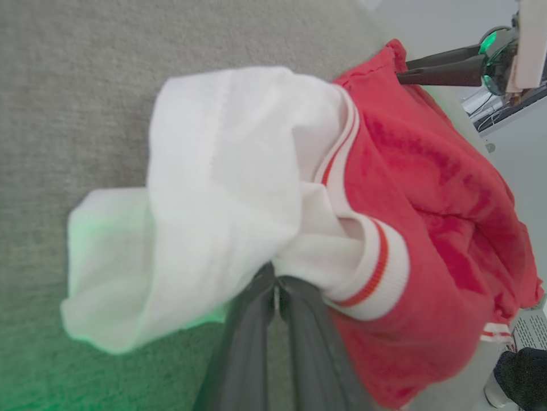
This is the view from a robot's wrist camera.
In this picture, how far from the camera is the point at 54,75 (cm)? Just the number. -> 8.3
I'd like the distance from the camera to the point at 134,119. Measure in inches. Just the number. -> 3.6
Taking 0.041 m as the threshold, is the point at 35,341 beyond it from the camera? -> Yes
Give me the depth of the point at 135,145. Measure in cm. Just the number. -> 8.9
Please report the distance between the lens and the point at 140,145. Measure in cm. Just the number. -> 9.0
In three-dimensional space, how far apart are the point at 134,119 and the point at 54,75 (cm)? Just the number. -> 2.6
